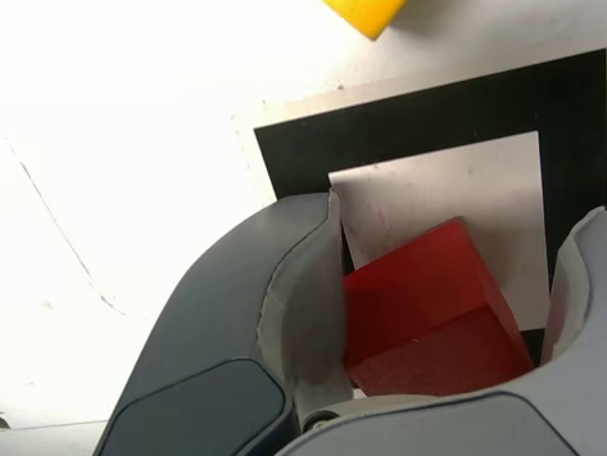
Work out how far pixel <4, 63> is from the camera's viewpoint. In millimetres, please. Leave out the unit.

154

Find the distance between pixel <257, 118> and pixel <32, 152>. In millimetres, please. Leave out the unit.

76

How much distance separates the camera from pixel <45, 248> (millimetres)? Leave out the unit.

184

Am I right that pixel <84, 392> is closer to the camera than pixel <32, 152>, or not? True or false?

false

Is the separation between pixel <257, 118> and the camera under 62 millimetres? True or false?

false

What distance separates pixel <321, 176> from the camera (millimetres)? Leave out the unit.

154

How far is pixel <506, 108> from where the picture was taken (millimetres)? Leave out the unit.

135

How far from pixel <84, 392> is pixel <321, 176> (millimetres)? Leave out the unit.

146

